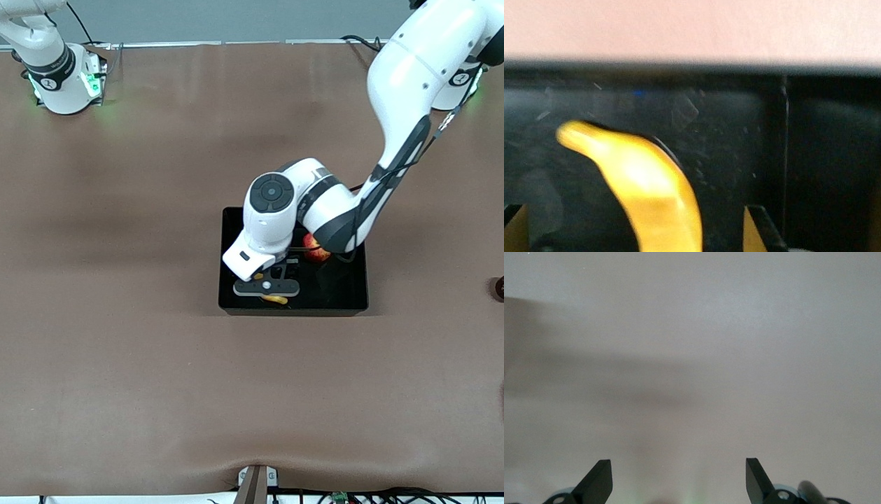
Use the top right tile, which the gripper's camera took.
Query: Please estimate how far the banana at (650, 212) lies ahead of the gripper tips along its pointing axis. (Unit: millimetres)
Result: The banana at (650, 212) is 30 millimetres ahead.
